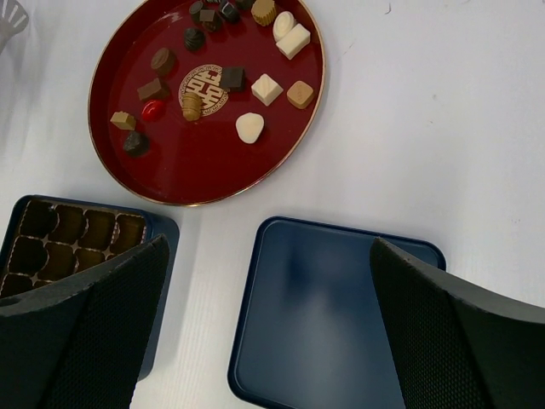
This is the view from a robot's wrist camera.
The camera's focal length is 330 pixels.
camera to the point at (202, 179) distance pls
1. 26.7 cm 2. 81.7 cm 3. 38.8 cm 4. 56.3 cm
3
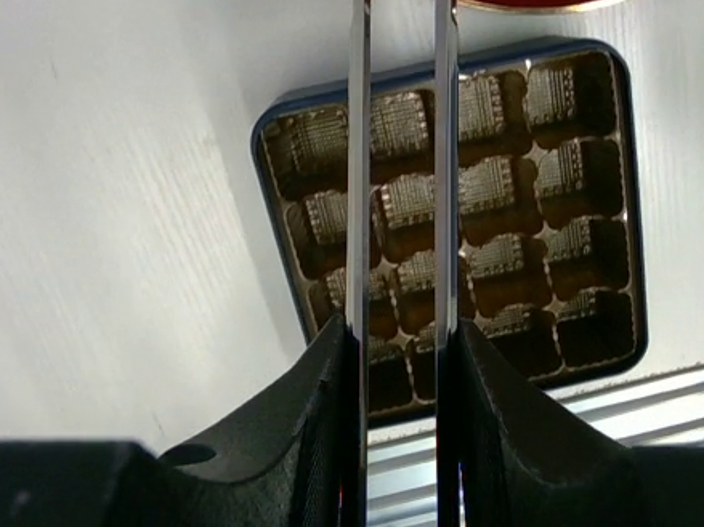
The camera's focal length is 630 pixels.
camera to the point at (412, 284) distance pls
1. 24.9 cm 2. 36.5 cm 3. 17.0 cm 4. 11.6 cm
2
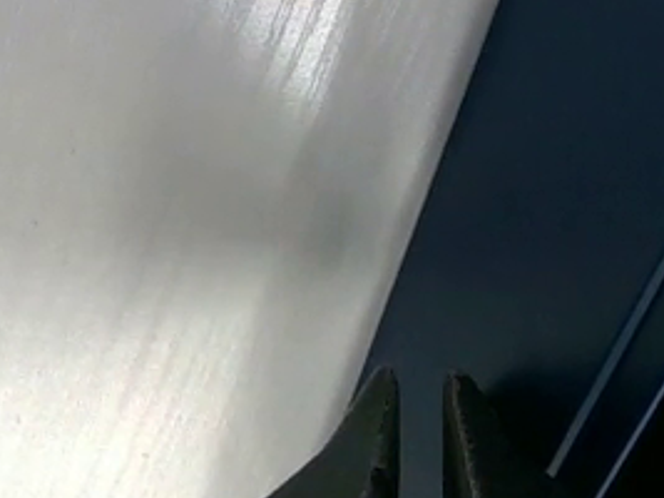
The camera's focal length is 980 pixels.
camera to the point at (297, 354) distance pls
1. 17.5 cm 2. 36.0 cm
1
